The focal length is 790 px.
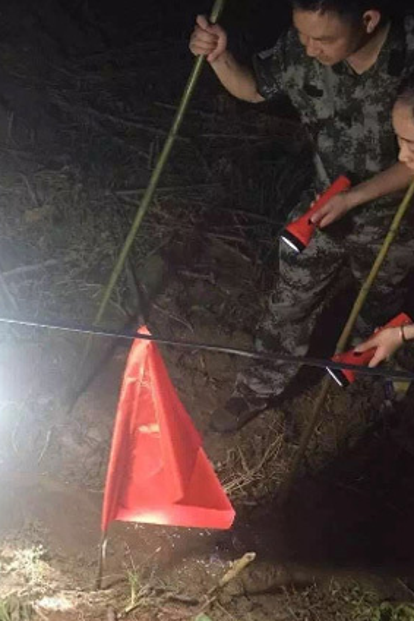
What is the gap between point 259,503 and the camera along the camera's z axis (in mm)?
4710

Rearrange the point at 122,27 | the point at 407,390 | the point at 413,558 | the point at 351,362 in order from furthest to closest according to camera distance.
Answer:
the point at 122,27
the point at 407,390
the point at 413,558
the point at 351,362

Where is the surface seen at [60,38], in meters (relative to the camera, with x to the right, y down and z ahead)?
(-1.55, -2.89, 8.53)

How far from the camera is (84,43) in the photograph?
8592 millimetres

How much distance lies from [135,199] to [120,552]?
11.1 feet

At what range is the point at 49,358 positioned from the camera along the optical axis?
5.29 metres

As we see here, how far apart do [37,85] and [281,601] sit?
5593mm

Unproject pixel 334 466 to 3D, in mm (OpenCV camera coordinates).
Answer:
(819, 1002, 5021)

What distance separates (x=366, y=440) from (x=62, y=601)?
2.31 metres

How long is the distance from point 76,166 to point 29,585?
3992 mm

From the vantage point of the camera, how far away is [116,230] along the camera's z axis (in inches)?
252

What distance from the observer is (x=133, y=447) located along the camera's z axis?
3.62 m

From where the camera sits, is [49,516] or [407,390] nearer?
[49,516]

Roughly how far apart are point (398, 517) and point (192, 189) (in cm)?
346

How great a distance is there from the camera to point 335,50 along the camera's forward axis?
3.66m

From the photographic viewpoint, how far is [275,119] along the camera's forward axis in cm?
797

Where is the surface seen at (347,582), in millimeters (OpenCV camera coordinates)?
(783, 1513, 4331)

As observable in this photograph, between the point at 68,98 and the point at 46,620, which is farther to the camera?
the point at 68,98

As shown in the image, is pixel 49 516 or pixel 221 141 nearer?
pixel 49 516

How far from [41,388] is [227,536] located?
155 centimetres

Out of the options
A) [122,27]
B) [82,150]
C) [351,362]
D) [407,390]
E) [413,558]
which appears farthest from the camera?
[122,27]

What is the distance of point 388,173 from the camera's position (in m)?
3.98

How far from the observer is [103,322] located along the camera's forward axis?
564cm
